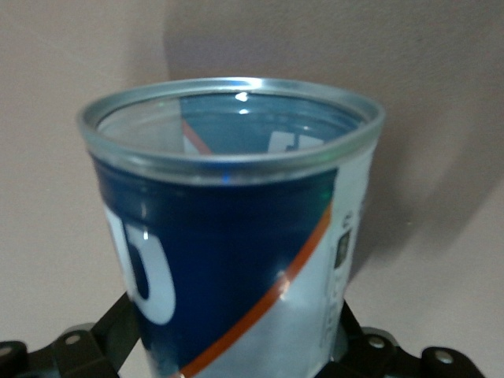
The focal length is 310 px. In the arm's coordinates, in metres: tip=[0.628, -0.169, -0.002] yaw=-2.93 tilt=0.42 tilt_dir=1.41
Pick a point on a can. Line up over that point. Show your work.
Can: pixel (233, 177)
Spot straight below the gripper: (237, 297)
Offset right in the image ≈ 0.014 m
Offset up in the image ≈ 0.096 m
Image right, in the arm's axes = (cos(yaw), sin(yaw)) = (cos(-2.93), sin(-2.93)) = (-0.978, -0.210)
Image up, in the arm's axes = (-sin(yaw), cos(yaw)) = (0.210, -0.978)
Move = offset right × image right + offset up × image up = 0.014 × (-0.978, -0.210) + 0.096 × (0.210, -0.978) = (0.006, -0.097) m
Goal = tip + move = (0.628, -0.169) + (0.006, -0.097) = (0.634, -0.266) m
Length of the move = √(0.006² + (-0.097)²) = 0.097 m
Lined up before the move (within 0.02 m)? 0.097 ≥ 0.02, so no
